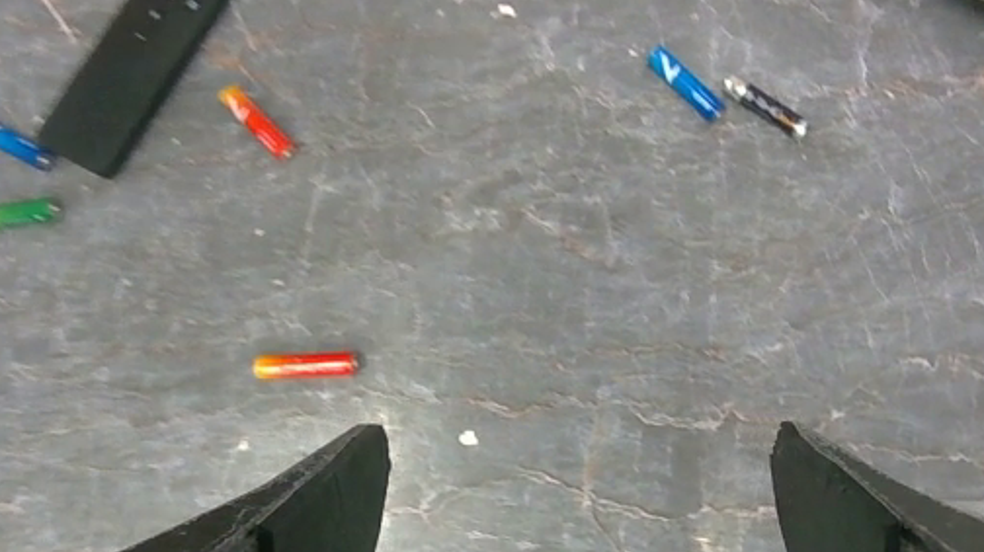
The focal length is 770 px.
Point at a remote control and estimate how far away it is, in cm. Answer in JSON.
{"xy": [159, 30], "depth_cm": 35.5}
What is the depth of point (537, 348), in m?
0.333
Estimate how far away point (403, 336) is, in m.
0.336
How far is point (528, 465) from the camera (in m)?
0.325
